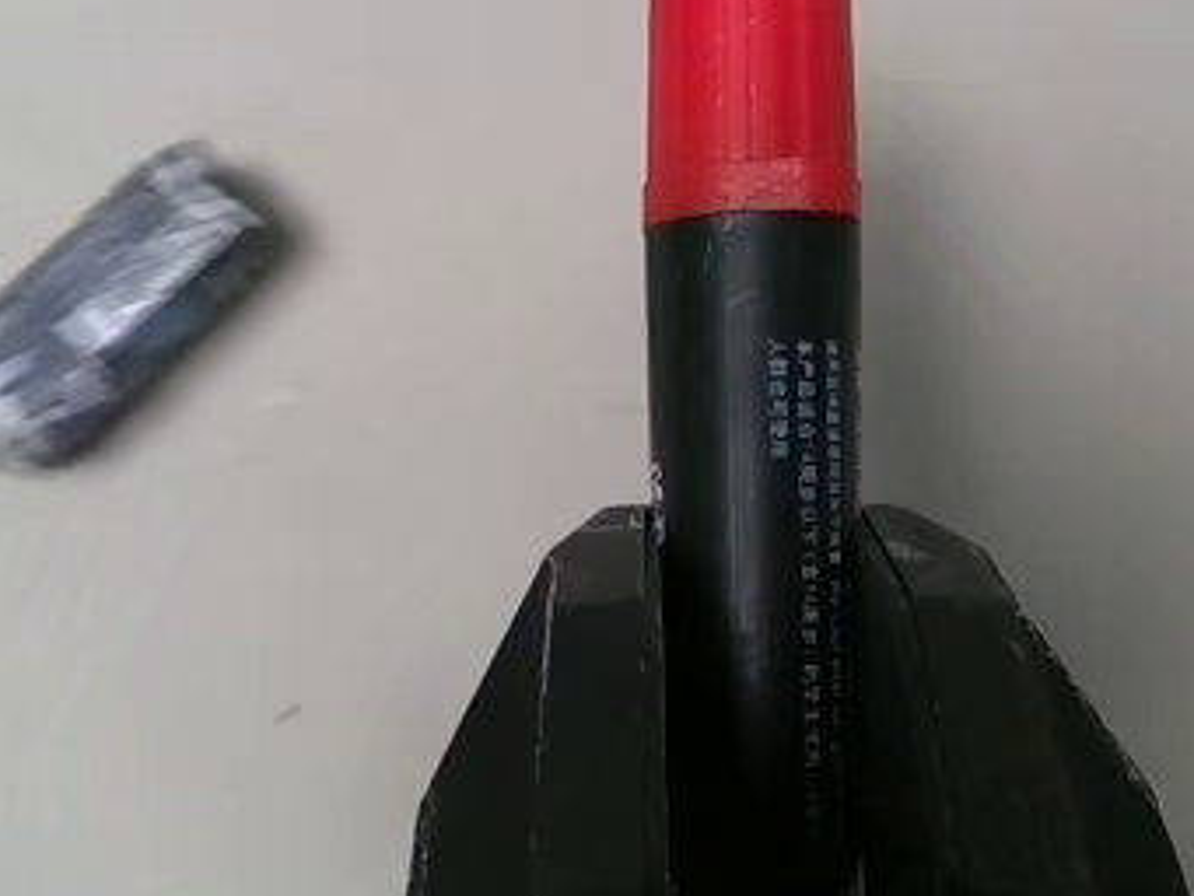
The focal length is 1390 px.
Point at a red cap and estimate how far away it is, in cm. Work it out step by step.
Location: (754, 134)
Edges: (653, 29), (849, 29)
Size in pixels = 849 − 653 = 196 px
Real size ≈ 1.6 cm
Depth = focal length × real size ÷ size in pixels = 1390 × 1.6 ÷ 196 = 11.3 cm
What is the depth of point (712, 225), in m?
0.107
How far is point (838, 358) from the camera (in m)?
0.110
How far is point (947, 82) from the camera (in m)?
0.184
